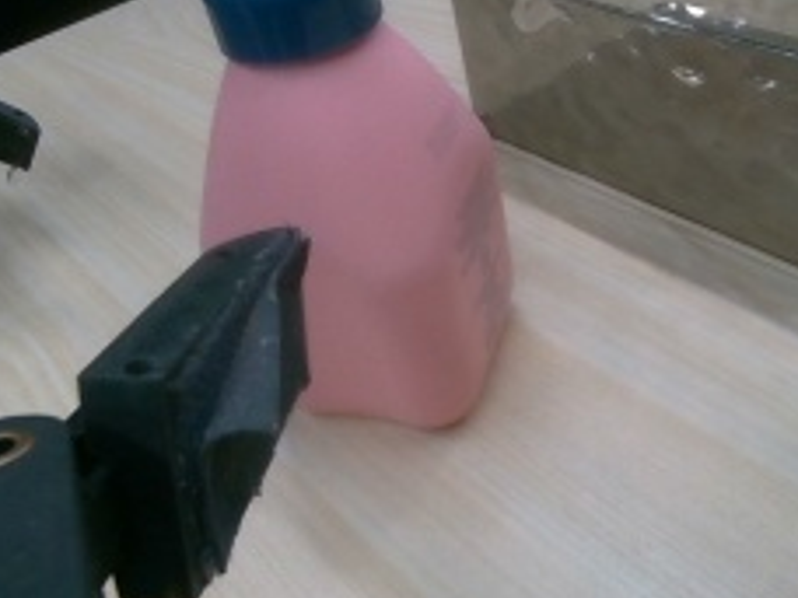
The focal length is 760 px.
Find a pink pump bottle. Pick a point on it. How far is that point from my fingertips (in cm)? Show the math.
Where the fingertips would meet: at (556, 264), depth ~ 11.2 cm
Pink pump bottle: at (351, 145), depth ~ 16.7 cm
Ahead = object depth - fingertip depth = 16.7 - 11.2 = 5.5 cm
Right of the fingertips ~ -4.0 cm
Down from the fingertips ~ -2.3 cm
Total distance = sqrt(ahead**2 + right**2 + down**2) = sqrt(5.5**2 + (-4.0)**2 + (-2.3)**2) = 7.2 cm
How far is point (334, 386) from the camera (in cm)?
21.1
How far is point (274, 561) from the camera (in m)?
0.20
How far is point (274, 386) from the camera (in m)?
0.09
